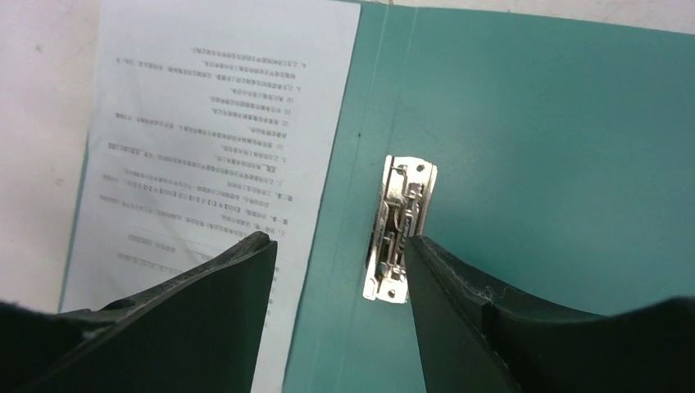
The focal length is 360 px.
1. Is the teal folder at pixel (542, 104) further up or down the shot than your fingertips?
The teal folder at pixel (542, 104) is further up in the shot.
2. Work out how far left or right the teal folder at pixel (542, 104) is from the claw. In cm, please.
I need to move sideways to line up with the teal folder at pixel (542, 104), and the move is 13.2 centimetres right.
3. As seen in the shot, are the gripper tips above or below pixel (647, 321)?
The gripper tips appear above pixel (647, 321) in the shot.
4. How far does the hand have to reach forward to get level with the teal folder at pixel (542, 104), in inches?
Depth-wise, along the approach, the teal folder at pixel (542, 104) lies in front of the fingers by 4.4 inches.
